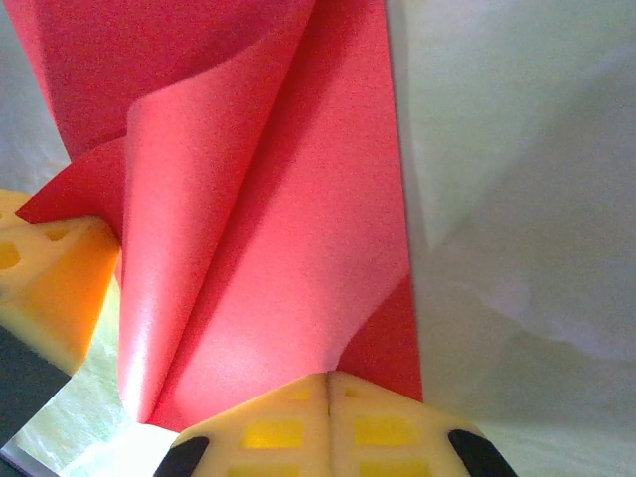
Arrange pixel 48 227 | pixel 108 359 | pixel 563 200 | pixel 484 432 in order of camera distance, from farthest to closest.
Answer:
pixel 108 359, pixel 48 227, pixel 484 432, pixel 563 200

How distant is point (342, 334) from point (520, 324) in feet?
0.116

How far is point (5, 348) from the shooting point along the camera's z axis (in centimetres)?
8.2

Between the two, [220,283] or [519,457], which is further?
[220,283]

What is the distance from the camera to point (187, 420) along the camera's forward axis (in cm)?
12.7

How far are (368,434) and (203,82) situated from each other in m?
0.068

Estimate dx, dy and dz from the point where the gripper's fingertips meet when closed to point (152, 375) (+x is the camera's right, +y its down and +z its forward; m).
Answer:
(-0.052, 0.004, 0.022)

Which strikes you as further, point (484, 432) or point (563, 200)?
point (484, 432)

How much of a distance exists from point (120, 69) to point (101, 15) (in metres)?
0.012

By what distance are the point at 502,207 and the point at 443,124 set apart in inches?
0.63

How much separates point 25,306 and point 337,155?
0.073 m

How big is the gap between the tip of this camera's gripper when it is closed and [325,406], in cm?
2.1

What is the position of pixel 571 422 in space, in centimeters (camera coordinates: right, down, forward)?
(4.4, 3.2, 6.8)

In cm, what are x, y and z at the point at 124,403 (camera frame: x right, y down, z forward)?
(-6.6, 5.6, 13.0)

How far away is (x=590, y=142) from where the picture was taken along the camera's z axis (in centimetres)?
5.3

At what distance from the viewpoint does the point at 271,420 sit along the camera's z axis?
70 mm

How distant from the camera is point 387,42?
60 millimetres

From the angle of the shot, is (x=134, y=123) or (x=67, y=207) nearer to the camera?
(x=134, y=123)

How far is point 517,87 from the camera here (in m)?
0.055

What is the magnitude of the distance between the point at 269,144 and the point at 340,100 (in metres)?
0.017

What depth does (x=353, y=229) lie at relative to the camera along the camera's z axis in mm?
74

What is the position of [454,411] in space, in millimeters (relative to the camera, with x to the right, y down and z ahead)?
(28, 36, 79)

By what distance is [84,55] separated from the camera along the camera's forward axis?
0.307 feet

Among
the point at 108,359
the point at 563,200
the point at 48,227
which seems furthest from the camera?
the point at 108,359

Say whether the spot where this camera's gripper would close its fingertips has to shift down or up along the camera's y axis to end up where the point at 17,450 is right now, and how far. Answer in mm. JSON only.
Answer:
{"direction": "down", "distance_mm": 119}

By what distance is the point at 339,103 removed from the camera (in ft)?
0.218

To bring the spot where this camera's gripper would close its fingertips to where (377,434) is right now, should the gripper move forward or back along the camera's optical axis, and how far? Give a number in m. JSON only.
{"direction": "back", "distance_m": 0.024}
